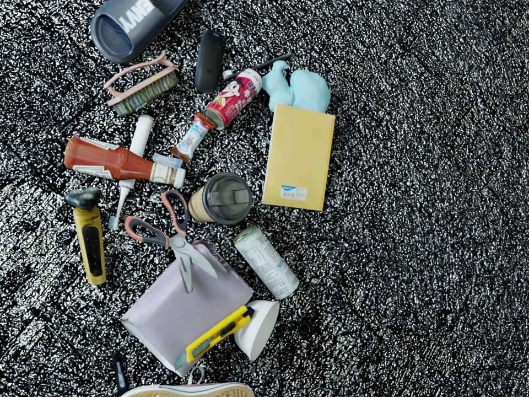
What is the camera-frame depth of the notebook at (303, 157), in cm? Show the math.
Edge pixels: (305, 109), (292, 207)
Real size across the view ≈ 20.5 cm
Size in pixels = √((305 − 292)² + (207 − 109)²) = 99 px
Focal length ≈ 510 px
Distance = focal length × real size ÷ size in pixels = 510 × 20.5 ÷ 99 = 105.6 cm
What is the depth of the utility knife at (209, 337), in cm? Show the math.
Edge pixels: (175, 365), (253, 309)
Real size across the view ≈ 16.3 cm
Size in pixels = √((253 − 175)² + (365 − 309)²) = 96 px
Distance = focal length × real size ÷ size in pixels = 510 × 16.3 ÷ 96 = 86.6 cm
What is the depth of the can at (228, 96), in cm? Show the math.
Edge pixels: (258, 73), (210, 121)
Real size across the view ≈ 13.6 cm
Size in pixels = √((258 − 210)² + (121 − 73)²) = 68 px
Distance = focal length × real size ÷ size in pixels = 510 × 13.6 ÷ 68 = 102.0 cm
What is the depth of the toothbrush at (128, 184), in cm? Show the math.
Edge pixels: (147, 114), (112, 229)
Real size across the view ≈ 21.8 cm
Size in pixels = √((147 − 112)² + (229 − 114)²) = 120 px
Distance = focal length × real size ÷ size in pixels = 510 × 21.8 ÷ 120 = 92.7 cm
